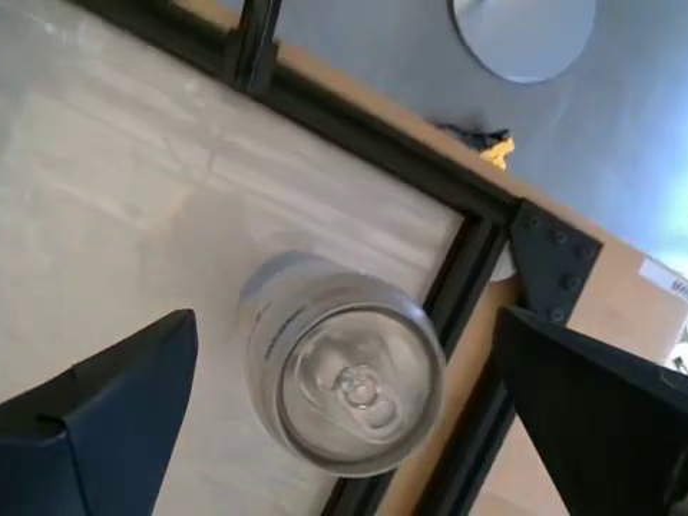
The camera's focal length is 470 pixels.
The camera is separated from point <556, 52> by 1.3 m.
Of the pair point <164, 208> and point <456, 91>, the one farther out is point <456, 91>.
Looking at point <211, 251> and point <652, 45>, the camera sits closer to point <211, 251>.
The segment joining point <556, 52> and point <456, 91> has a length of 0.3 m.
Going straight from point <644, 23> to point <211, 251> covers 1.5 m.
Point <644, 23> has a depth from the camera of 1.3 m.
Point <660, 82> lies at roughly 1.3 m from the camera.
